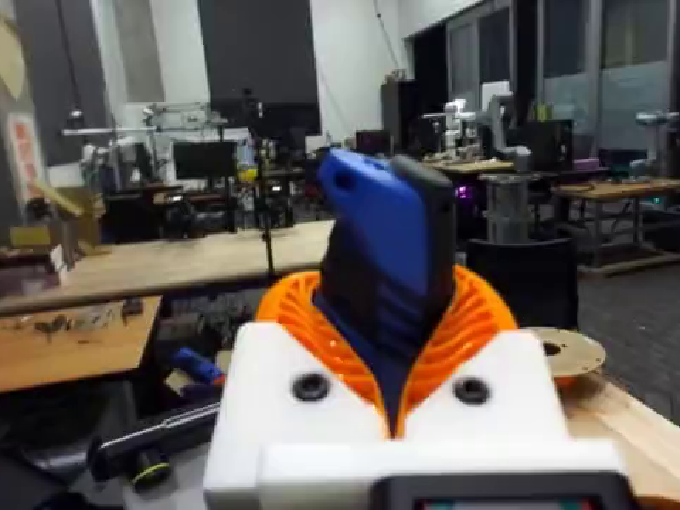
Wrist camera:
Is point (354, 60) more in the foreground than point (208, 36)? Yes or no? no
